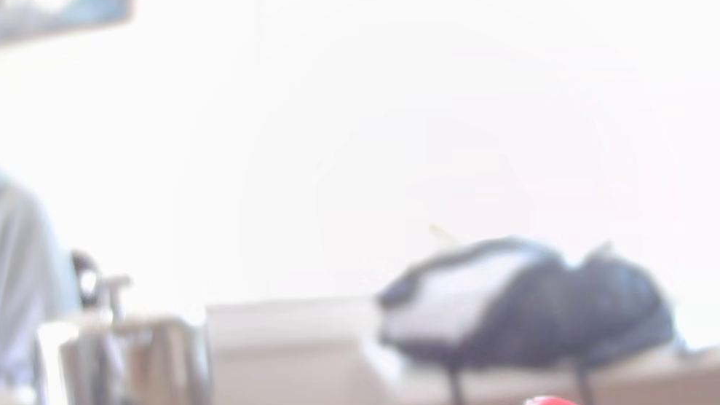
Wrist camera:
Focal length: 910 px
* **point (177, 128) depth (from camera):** 134.6 cm
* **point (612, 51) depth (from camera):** 139.9 cm
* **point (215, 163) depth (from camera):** 135.1 cm
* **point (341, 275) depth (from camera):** 137.0 cm
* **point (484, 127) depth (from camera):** 138.4 cm
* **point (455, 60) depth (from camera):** 137.7 cm
